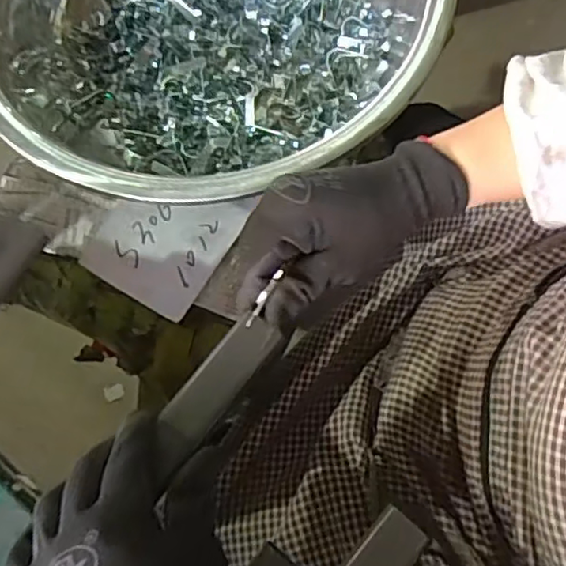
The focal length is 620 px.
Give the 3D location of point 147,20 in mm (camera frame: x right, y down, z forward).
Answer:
(-120, -236, 555)

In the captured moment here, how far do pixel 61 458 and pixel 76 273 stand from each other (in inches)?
24.45

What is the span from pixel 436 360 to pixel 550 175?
0.616 feet

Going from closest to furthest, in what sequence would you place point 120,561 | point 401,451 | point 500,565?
point 120,561, point 500,565, point 401,451

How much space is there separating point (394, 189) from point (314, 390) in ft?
0.863

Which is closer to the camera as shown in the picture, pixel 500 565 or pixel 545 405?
pixel 545 405

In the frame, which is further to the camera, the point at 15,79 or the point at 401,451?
the point at 15,79

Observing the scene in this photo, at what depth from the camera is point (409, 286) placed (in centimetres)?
53.3

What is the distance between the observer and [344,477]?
1.640 ft

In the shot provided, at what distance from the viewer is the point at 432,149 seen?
35.6 cm

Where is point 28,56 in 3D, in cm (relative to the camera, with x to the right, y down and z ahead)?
(-22.6, -20.4, 56.6)

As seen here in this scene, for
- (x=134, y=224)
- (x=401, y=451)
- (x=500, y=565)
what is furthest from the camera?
(x=134, y=224)

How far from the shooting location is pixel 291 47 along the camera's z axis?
555mm

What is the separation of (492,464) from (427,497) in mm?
77

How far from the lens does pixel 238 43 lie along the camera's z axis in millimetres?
560

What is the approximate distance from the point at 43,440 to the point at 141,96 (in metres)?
0.705

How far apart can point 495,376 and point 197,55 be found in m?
0.379

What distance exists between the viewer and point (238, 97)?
0.552m

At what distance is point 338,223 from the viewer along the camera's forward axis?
1.119 feet

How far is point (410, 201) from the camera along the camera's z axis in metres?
0.349

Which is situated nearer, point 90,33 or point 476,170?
point 476,170

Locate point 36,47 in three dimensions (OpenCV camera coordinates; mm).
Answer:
(-218, -212, 566)

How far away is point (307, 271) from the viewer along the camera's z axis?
0.354 meters
